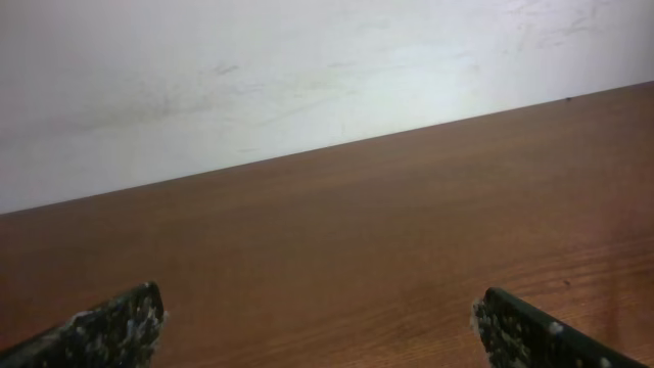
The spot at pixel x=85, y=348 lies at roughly 6.4cm from the camera.
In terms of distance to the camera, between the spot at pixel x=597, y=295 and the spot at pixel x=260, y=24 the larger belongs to the spot at pixel x=260, y=24.
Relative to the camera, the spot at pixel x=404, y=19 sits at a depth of 56.1cm.
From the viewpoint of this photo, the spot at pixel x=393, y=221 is 41.1cm away.
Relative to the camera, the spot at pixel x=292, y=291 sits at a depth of 33.4cm.
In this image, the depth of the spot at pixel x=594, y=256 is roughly 31.7cm.
